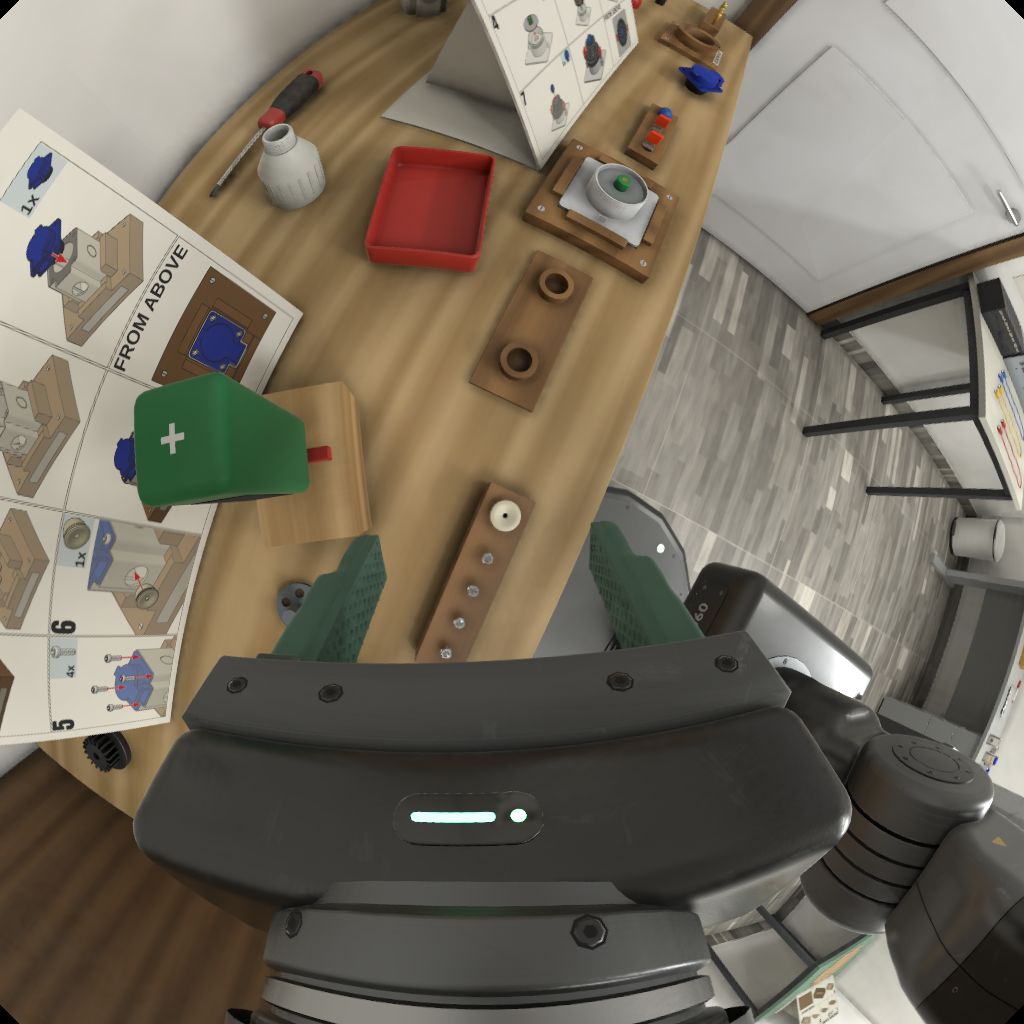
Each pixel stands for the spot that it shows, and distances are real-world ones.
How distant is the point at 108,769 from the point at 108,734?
0.137 ft

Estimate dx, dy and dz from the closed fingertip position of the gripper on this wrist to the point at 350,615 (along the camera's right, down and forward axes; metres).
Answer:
(-0.038, 0.016, -0.043)

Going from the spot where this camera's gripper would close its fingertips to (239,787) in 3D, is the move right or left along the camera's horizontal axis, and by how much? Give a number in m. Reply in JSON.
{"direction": "left", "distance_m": 0.030}

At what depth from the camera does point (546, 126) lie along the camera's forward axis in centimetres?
31.2

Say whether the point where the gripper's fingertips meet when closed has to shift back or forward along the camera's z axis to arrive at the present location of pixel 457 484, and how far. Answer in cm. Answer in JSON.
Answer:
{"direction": "forward", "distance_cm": 18.9}

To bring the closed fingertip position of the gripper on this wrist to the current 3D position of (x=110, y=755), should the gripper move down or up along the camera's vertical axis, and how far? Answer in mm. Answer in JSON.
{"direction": "down", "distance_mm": 251}

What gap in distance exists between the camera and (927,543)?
1.593 m

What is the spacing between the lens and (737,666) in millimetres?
67

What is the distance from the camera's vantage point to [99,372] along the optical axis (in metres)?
0.174

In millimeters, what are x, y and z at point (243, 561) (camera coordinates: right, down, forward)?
(-232, 43, 319)

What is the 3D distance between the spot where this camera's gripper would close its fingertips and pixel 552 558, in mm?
214

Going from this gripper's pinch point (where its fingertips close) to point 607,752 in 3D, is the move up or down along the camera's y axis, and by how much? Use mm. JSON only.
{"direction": "down", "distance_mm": 19}

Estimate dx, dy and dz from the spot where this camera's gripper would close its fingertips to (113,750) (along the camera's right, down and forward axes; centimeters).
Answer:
(-43.3, 25.0, 11.1)

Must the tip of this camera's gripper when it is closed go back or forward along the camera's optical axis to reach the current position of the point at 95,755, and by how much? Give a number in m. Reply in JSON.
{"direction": "forward", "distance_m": 0.092}

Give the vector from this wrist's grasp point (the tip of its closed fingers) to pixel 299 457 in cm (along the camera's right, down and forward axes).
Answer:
(-9.7, -4.3, 3.5)

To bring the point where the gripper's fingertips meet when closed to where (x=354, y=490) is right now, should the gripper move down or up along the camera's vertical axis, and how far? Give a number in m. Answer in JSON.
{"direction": "up", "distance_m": 0.030}

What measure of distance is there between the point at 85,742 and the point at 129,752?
5.7 cm

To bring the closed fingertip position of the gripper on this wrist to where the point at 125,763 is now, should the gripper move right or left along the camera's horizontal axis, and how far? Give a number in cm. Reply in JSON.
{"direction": "left", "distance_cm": 42.6}

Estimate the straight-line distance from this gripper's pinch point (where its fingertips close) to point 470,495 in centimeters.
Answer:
19.5
